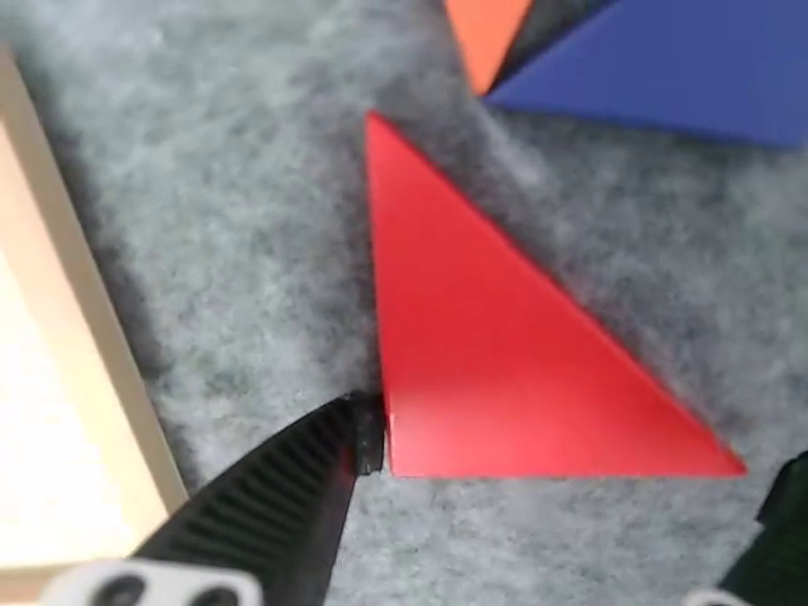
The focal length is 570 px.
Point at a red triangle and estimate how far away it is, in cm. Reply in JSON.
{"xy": [493, 342], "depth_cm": 10.4}
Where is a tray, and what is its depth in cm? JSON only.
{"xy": [89, 317], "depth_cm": 10.3}
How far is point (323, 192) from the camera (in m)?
0.098
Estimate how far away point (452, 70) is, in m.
0.089
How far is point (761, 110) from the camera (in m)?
0.083
